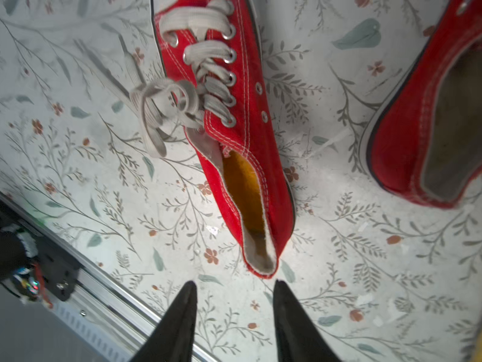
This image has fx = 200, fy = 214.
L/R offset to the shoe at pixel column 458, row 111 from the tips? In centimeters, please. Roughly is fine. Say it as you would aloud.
sixteen centimetres right

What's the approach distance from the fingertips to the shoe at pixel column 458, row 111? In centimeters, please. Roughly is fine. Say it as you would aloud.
nine centimetres

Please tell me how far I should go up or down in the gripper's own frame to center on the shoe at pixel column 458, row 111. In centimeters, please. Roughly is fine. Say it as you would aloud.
six centimetres up

